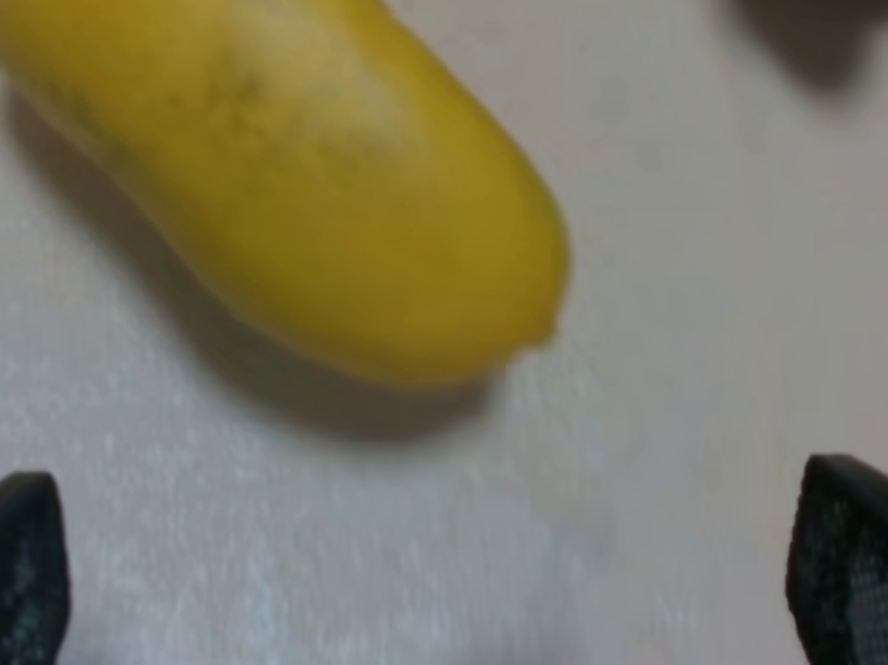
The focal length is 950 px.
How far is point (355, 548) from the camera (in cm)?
21.3
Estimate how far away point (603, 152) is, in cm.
22.4
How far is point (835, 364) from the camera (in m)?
0.235
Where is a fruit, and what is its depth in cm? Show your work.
Location: (314, 163)
Edges: (168, 239), (395, 20)
Span in the image = √((395 - 168)² + (239 - 20)²) = 315 px
Physical span ≈ 5.5 cm
Depth = focal length × physical span / span in the image = 950 × 5.5 / 315 = 16.6 cm
